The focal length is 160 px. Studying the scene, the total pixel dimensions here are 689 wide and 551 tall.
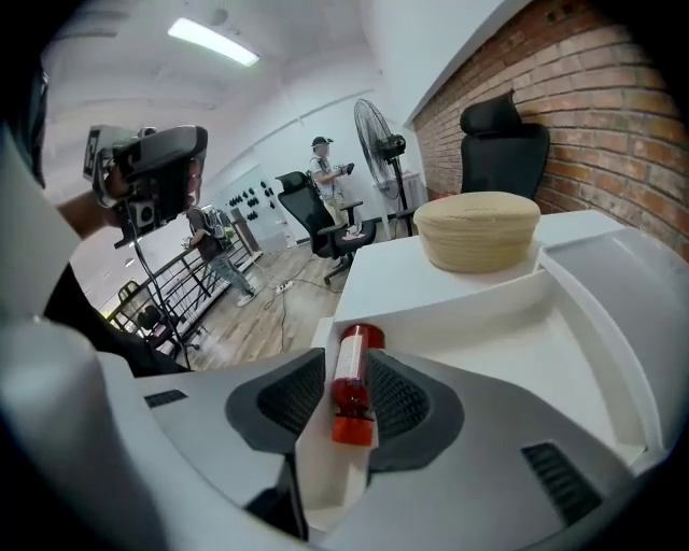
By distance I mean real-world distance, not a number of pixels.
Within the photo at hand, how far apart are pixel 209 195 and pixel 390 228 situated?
422.0 cm

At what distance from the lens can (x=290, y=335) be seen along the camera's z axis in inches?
51.63

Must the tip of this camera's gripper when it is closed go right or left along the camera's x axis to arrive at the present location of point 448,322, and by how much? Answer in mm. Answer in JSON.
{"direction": "right", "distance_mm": 106}

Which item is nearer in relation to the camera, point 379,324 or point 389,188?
point 379,324

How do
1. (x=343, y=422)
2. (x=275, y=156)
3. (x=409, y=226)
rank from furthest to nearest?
(x=275, y=156) > (x=409, y=226) > (x=343, y=422)

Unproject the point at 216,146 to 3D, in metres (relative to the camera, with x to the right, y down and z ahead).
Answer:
(-2.678, -2.587, 2.351)

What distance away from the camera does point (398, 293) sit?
0.831 feet

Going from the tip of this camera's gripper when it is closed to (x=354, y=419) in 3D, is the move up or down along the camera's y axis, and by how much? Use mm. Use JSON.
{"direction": "down", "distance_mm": 58}

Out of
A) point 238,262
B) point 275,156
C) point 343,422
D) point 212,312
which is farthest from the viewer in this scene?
point 238,262

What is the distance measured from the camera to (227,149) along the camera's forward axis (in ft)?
7.826

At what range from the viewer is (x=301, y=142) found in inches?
89.26

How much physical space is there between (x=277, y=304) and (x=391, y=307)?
5.907ft

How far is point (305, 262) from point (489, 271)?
2455mm

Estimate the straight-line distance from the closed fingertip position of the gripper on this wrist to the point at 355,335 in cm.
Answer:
5.2

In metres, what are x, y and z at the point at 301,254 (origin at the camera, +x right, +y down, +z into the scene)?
(-0.776, -0.293, 2.832)

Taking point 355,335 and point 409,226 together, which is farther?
point 409,226

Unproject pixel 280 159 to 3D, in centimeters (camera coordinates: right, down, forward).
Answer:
(-116.8, -199.6, 247.4)

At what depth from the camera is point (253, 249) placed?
3590 millimetres

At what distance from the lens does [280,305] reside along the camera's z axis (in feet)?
5.700

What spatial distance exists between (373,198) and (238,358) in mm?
2797

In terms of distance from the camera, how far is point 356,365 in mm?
128

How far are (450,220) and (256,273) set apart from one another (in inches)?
126.81

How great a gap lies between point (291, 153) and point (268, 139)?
542 mm

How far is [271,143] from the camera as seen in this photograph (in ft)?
7.610

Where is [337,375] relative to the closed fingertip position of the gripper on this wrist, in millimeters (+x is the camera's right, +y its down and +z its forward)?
(0, 37, 19)

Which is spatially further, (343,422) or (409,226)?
(409,226)

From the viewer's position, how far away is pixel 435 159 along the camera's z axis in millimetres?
1490
